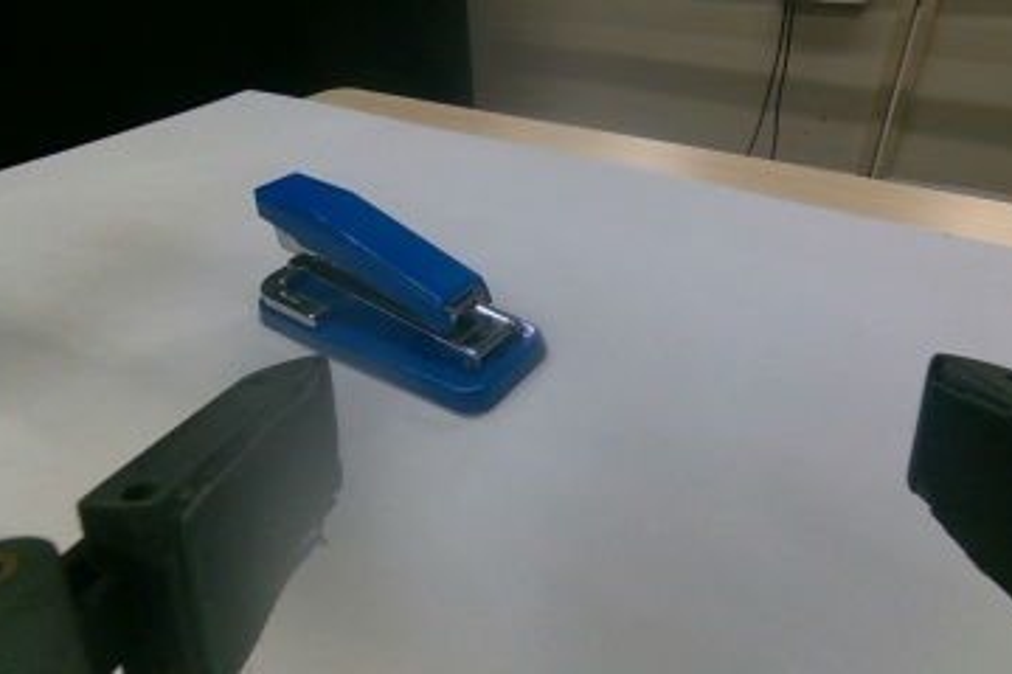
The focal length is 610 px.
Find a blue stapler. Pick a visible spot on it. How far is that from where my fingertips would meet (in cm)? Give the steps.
Where the fingertips would meet: at (615, 371), depth ≈ 11.2 cm
Blue stapler: at (375, 299), depth ≈ 24.5 cm
Forward = object depth − fingertip depth = 24.5 − 11.2 = 13.3 cm
Right of the fingertips ≈ -8.6 cm
Down from the fingertips ≈ -2.1 cm
Straight-line distance = √(forward² + right² + down²) = √(13.3² + (-8.6)² + (-2.1)²) = 16.0 cm
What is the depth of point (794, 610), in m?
0.161
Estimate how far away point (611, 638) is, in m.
0.157
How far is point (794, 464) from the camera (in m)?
0.199
